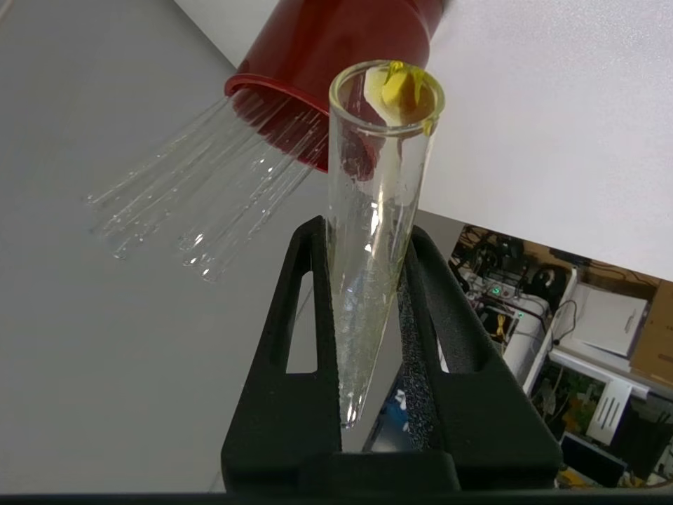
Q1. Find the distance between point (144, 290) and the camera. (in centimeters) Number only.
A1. 41.4

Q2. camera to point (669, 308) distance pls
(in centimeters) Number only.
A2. 212.0

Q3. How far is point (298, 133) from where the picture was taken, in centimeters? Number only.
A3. 25.2

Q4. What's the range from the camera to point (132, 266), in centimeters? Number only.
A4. 39.8

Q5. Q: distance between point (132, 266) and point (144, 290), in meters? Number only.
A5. 0.028

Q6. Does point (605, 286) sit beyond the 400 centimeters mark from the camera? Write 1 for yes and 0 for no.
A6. 0

